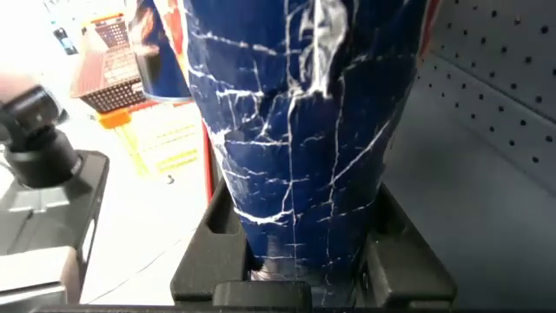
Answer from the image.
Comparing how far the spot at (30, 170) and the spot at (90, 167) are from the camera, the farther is the spot at (90, 167).
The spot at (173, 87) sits 19.7 cm from the camera.
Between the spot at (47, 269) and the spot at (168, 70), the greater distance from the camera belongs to the spot at (47, 269).
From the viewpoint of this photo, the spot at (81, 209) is 41.8 cm away.
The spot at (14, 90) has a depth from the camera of 36.8 cm.
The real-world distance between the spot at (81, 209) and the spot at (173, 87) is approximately 33.5 cm.
